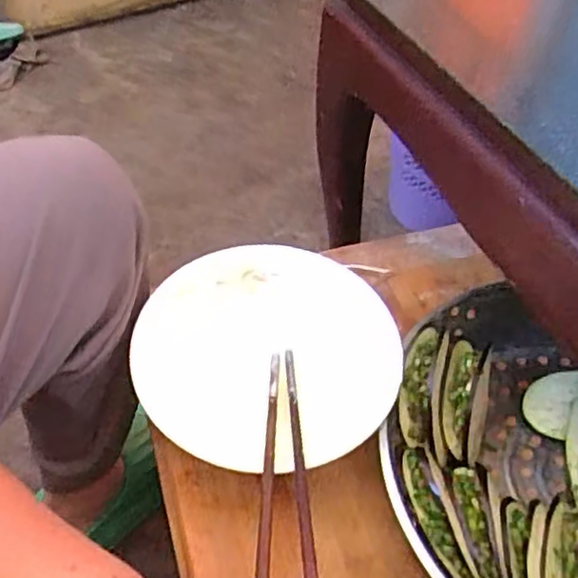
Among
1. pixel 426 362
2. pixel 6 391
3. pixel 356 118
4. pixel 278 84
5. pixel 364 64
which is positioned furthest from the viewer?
pixel 278 84

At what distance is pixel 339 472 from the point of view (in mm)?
468

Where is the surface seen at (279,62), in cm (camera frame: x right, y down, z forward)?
(-2.2, -51.2, 145.2)

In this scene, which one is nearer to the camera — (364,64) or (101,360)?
(101,360)

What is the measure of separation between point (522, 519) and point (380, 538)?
9.1 centimetres

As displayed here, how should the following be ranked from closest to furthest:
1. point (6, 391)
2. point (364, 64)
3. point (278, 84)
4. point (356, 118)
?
point (6, 391)
point (364, 64)
point (356, 118)
point (278, 84)

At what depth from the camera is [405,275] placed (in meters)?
0.626

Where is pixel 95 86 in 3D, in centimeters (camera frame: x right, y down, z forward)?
(-40.1, -42.1, 130.6)

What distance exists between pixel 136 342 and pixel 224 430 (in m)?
0.097

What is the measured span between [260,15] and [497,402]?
1.293 meters

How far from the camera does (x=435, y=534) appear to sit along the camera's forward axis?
1.408 ft

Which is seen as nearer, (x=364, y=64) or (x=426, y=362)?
(x=426, y=362)

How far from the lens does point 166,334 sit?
0.482m

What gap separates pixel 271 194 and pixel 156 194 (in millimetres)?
238

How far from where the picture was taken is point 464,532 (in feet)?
1.402

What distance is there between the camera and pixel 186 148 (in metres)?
1.260

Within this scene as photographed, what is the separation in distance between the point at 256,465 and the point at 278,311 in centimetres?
14.0

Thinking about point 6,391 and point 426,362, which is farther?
point 426,362

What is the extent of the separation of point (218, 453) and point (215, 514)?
0.074m

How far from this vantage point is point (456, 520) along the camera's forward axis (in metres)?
0.432

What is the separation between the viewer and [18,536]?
273 mm

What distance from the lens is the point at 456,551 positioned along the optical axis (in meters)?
0.424

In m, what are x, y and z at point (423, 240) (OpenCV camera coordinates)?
(0.138, -0.050, 0.686)
